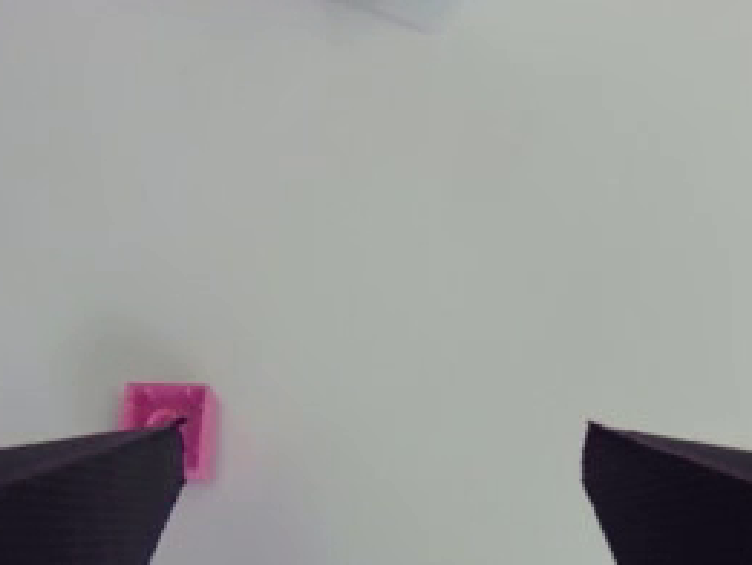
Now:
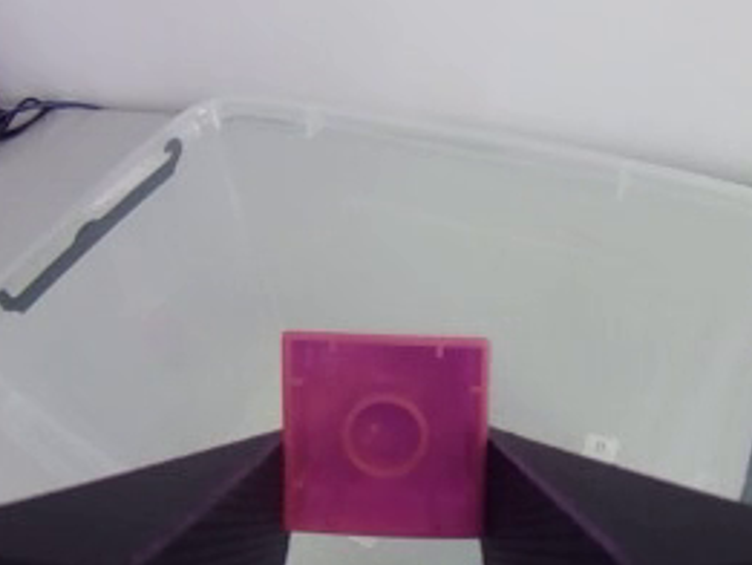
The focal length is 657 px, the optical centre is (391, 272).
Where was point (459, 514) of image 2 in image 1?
moved
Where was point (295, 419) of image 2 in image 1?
moved
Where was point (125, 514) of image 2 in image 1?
on the gripper
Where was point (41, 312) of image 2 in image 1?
out of view
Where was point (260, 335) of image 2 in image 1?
out of view
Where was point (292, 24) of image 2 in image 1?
out of view
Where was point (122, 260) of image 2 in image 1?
out of view
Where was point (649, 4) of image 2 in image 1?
out of view
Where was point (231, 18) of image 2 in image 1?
out of view
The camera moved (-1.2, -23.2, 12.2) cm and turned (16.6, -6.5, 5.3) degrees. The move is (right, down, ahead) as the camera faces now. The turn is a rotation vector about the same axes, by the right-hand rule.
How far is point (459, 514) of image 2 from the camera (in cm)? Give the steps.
Same point in image 1: it moved, so can't triangulate
Estimated depth ≈ 9.7 cm
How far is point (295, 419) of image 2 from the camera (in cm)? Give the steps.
Same point in image 1: it moved, so can't triangulate
Estimated depth ≈ 9.9 cm
